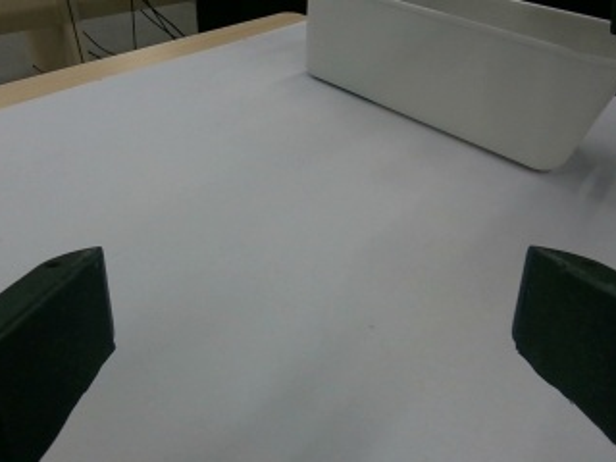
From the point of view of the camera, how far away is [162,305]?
22.1 centimetres

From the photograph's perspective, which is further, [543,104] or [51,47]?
[51,47]

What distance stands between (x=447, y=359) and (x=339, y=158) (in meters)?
0.185

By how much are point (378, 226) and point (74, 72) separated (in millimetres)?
391

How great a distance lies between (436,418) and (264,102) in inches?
12.35

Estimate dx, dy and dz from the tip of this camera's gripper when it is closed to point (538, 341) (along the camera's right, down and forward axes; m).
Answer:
(0.047, 0.016, -0.022)

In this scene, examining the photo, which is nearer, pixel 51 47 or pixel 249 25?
pixel 249 25

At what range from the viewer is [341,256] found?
0.870 ft

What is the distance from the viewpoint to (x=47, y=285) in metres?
0.068

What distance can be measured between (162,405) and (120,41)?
6.852 ft

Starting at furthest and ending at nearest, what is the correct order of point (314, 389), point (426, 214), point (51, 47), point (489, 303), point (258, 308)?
point (51, 47) > point (426, 214) > point (489, 303) > point (258, 308) > point (314, 389)

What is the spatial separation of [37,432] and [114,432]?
0.416ft

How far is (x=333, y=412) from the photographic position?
19.1 centimetres

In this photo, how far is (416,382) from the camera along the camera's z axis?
20.9 centimetres

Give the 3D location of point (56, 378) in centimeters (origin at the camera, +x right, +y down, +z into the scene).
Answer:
(-4.2, 2.5, 6.7)

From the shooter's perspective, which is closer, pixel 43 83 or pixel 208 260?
pixel 208 260

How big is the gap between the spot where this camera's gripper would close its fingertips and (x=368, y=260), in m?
0.156

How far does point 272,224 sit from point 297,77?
240 millimetres

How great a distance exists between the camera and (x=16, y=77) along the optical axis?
173.9cm

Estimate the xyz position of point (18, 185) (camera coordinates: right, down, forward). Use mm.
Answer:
(-201, -31, 275)

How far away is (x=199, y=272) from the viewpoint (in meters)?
0.241

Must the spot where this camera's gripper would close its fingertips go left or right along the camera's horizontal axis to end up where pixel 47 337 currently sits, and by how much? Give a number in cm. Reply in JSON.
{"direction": "left", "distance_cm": 4.4}

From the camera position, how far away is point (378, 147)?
0.368 meters

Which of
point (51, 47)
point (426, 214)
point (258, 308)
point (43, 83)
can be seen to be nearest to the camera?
point (258, 308)

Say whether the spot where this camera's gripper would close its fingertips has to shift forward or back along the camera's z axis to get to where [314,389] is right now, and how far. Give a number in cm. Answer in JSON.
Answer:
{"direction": "forward", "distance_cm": 8.4}

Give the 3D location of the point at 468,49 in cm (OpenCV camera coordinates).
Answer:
(12.5, -14.2, 33.5)

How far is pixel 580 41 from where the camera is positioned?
372 mm
